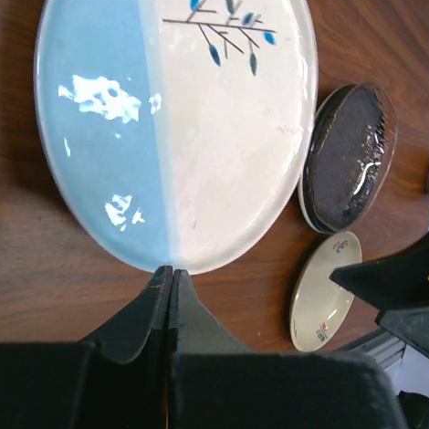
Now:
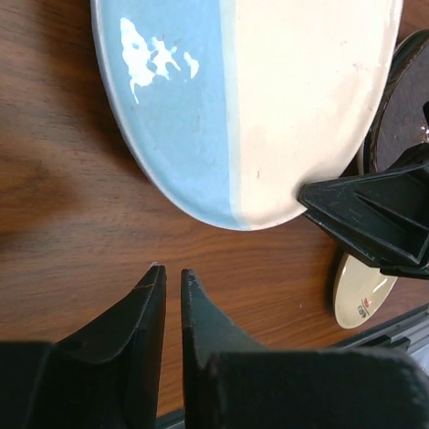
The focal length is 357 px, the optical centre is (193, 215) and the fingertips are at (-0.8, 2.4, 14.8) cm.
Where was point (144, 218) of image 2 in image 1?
[99, 264]
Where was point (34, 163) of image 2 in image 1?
out of view
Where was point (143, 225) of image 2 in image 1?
[98, 269]
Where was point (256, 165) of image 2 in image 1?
[191, 217]
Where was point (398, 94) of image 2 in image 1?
[328, 138]
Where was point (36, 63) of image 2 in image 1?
out of view
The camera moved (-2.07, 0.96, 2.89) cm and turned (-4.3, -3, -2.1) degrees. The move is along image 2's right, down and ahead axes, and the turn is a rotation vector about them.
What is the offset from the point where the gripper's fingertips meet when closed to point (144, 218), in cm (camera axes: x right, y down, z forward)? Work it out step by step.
Same point in image 1: (99, 264)
Lens distortion: small
Without the rotation = (99, 264) rotated by (4.3, 3, 2.1) degrees = (118, 233)
Shift in x = 118 - 144 = -26 px
Pixels from centre = 118 - 193 = -75 px
Depth = (focal length · move right - pixels from centre · move ahead) / shift = (357 · (-2.07) - (-75) · 2.89) / (-26) = (-738.99 - (-216.75)) / (-26) = -522.24 / (-26) = 20.1 cm
Right of the camera = (x - centre x) · depth / focal length = (144 - 193) · 20.1 / 357 = -2.8 cm
Down from the camera = (y - centre y) · depth / focal length = (218 - 215) · 20.1 / 357 = 0.2 cm
Offset = (right, down, depth) - fingertips = (-2.8, 0.2, 20.1) - (-0.8, 2.4, 14.8) = (-2.0, -2.2, 5.3) cm
Between the fingers? no
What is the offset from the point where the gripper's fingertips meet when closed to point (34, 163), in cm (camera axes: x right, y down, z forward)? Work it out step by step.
Same point in image 1: out of view, so can't triangulate
Estimated depth ≈ 15.8 cm
Right of the camera = (x - centre x) · depth / focal length = (34 - 193) · 15.8 / 357 = -7.0 cm
Down from the camera = (y - centre y) · depth / focal length = (163 - 215) · 15.8 / 357 = -2.3 cm
Offset = (right, down, depth) - fingertips = (-7.0, -2.3, 15.8) - (-0.8, 2.4, 14.8) = (-6.2, -4.7, 1.0) cm
Between the fingers? no
